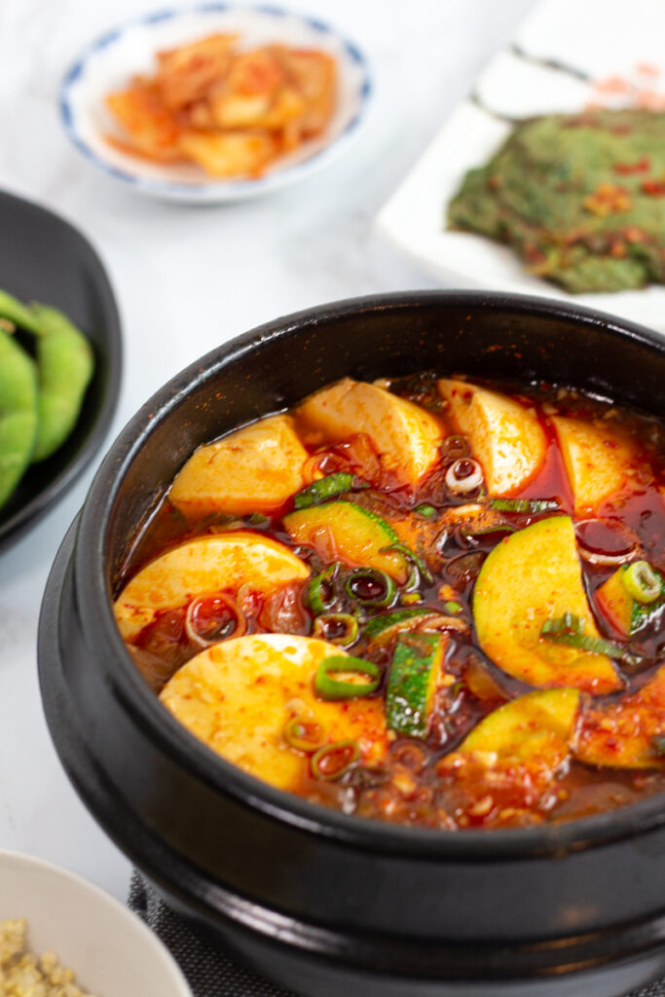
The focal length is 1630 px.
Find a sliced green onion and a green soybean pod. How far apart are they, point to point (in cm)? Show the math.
Sliced green onion: at (525, 504), depth ≈ 35.6 cm
Green soybean pod: at (57, 378), depth ≈ 46.9 cm
Offset in the image plane ≈ 12.6 cm
Depth offset = 46.9 - 35.6 = 11.3 cm
Distance = √(offset in the image plane² + depth offset²) = √(12.6² + 11.3²) = 16.9 cm
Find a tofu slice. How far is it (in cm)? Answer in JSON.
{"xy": [265, 702], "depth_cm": 31.5}
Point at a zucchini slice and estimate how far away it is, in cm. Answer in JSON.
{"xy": [348, 536], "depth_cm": 34.9}
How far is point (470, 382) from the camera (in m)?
0.383
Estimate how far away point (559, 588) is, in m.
0.334
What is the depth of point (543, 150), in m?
0.537
